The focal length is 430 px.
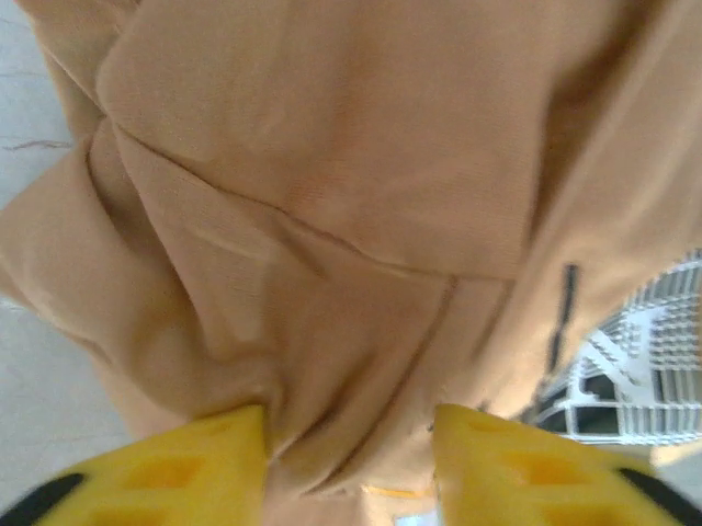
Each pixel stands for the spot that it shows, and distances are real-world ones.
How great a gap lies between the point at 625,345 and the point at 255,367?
13.0cm

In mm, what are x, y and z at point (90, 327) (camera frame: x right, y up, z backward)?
(-49, -12, -82)

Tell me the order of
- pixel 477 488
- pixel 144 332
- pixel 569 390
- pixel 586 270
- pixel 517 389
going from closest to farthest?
pixel 477 488 < pixel 144 332 < pixel 586 270 < pixel 517 389 < pixel 569 390

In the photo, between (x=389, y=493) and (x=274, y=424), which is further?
(x=389, y=493)

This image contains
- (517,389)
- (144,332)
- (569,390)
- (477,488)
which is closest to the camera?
(477,488)

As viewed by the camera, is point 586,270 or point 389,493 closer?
point 586,270

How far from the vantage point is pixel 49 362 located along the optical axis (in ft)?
0.358

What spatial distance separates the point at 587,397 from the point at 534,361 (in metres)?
0.055

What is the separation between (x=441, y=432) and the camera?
0.083 metres

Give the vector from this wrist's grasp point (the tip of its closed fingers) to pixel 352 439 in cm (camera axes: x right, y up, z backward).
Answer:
(0.1, -0.5, -0.5)

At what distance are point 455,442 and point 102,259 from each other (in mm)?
73

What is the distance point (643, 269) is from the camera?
0.361ft

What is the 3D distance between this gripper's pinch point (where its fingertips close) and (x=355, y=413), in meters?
0.004

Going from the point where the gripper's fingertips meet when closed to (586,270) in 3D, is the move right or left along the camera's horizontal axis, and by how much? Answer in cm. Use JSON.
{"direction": "right", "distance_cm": 5.8}

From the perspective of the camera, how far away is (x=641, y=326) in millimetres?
146

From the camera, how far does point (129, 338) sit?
8.3cm

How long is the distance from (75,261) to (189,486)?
4.8cm

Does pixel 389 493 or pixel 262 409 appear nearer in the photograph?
pixel 262 409

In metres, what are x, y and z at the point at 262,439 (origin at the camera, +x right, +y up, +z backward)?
(-0.017, -0.036, -0.088)

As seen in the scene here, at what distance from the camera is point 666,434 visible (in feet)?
0.510

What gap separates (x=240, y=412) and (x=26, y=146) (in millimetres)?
71

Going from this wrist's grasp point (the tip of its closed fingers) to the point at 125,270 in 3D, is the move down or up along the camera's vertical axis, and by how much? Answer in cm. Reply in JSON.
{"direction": "up", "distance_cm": 3.4}

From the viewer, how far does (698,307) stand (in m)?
0.142

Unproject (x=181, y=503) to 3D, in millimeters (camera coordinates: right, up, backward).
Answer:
(-22, -32, -57)

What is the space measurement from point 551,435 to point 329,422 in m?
0.046

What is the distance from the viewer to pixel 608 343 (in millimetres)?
147

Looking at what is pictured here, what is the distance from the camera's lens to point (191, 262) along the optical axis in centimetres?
8.1
